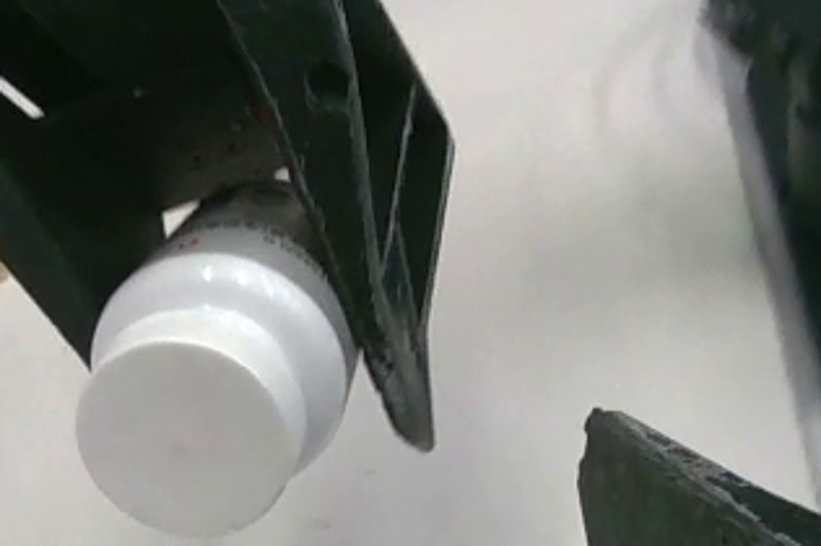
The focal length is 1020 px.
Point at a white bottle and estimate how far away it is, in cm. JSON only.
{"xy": [219, 354], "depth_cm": 16.8}
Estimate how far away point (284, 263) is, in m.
0.19
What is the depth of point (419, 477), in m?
0.42
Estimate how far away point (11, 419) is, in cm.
52.9
